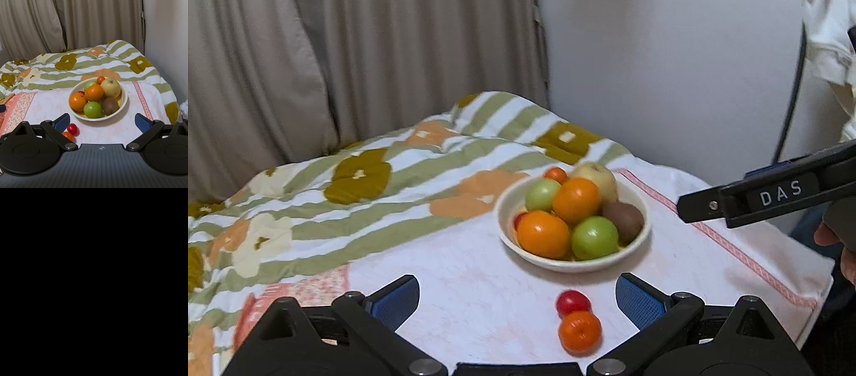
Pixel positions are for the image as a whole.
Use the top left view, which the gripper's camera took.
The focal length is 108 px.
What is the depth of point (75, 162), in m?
0.043
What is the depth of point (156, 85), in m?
0.596
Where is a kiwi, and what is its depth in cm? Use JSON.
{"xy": [110, 105], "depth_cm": 29.7}
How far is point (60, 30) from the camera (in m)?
1.014
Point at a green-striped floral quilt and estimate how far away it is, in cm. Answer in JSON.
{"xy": [85, 65], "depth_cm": 89.0}
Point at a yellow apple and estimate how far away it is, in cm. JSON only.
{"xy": [110, 87], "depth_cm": 33.3}
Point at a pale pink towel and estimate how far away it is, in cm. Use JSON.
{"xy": [49, 104], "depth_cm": 38.5}
